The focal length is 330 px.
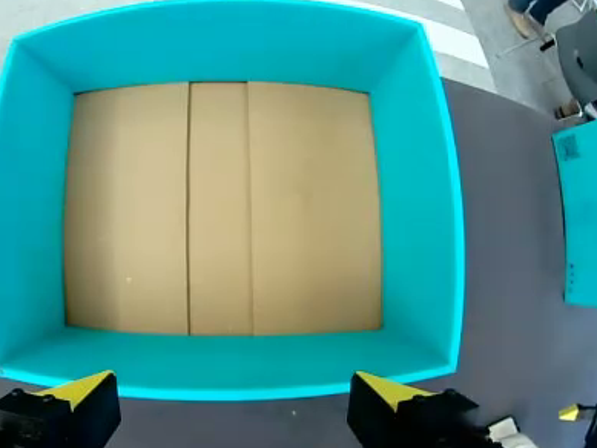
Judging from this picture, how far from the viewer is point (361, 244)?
1.163 feet

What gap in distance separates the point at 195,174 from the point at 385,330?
266 millimetres

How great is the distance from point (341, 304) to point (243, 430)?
18.4cm

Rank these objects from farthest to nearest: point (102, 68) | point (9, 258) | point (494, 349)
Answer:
point (494, 349)
point (102, 68)
point (9, 258)

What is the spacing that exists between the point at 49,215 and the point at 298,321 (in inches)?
11.31

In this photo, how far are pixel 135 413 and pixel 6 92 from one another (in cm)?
36.4

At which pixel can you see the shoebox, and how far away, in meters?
[26,232], 0.218 meters

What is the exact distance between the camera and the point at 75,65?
0.247m

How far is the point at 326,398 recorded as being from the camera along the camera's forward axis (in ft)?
1.104

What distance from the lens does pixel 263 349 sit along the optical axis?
0.275 meters

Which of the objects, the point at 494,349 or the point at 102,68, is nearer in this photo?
the point at 102,68

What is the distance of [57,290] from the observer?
26.8 centimetres

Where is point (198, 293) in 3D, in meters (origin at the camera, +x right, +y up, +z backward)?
(-0.101, -0.071, -0.314)

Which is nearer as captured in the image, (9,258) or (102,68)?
(9,258)

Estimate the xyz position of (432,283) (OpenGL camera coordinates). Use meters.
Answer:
(0.116, -0.047, -0.259)

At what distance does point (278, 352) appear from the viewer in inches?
10.65

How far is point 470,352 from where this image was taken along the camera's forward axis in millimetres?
383

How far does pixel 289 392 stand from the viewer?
192mm
